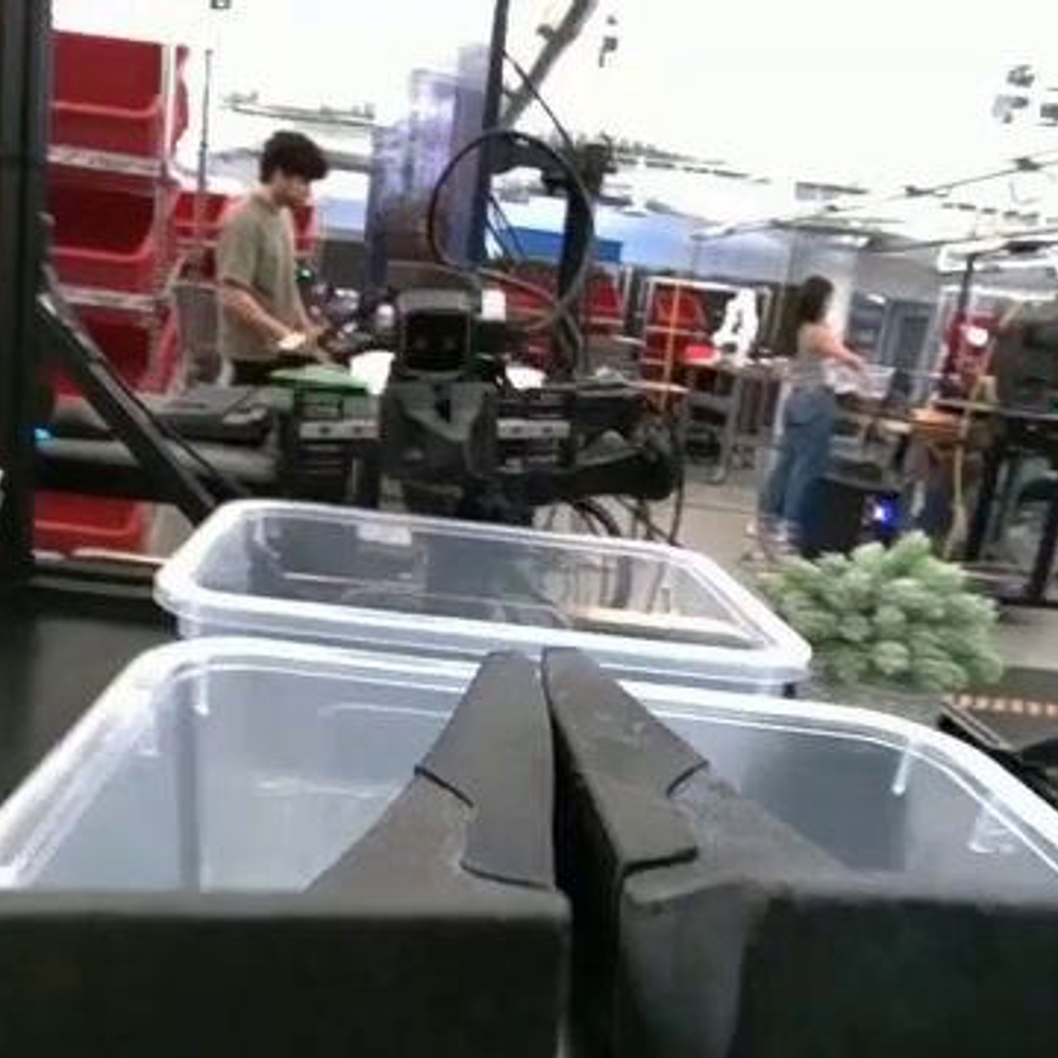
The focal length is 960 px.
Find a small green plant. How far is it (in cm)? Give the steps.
Location: (886, 612)
Edges: (869, 546), (899, 689)
Size in the image = √((899 - 869)² + (689 - 546)²) = 146 px
True size ≈ 9.9 cm
Distance from the camera = focal length · true size / size in the image = 960 · 9.9 / 146 = 65.1 cm
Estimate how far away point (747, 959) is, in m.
0.046
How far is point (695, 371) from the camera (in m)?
5.419
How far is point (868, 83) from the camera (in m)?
4.899
